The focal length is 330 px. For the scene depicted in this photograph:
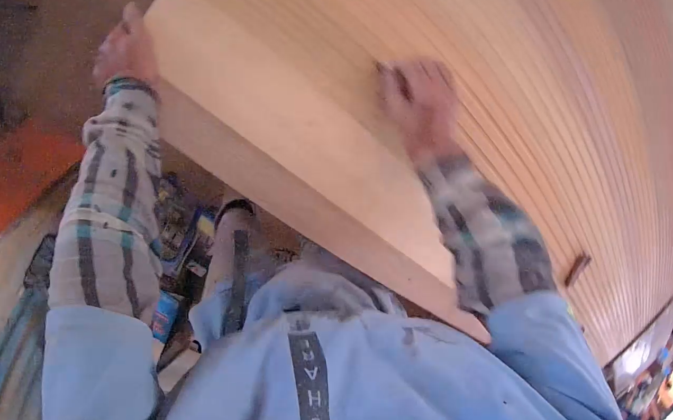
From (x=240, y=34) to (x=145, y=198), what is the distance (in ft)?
0.708

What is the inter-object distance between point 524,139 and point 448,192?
219mm

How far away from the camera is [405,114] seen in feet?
1.171

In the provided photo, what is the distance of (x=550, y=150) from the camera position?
0.463m

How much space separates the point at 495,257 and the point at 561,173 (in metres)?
0.304

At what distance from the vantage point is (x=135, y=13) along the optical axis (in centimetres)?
28.2

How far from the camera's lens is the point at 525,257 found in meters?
0.321

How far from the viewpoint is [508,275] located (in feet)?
1.045

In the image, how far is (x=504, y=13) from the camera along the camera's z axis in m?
0.345

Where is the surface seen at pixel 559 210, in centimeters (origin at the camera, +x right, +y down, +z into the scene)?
(43.9, 0.4, 53.0)

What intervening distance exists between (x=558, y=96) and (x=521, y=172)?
0.146 metres

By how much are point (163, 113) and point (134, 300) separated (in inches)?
9.72

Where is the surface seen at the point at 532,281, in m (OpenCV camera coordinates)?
(0.219, 0.082, 0.310)

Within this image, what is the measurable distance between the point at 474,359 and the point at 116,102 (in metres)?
0.429

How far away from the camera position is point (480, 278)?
33.7 cm

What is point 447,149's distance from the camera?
0.357 meters

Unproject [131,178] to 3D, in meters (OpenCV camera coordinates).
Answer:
(-0.190, -0.028, 0.257)

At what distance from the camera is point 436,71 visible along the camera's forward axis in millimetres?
332
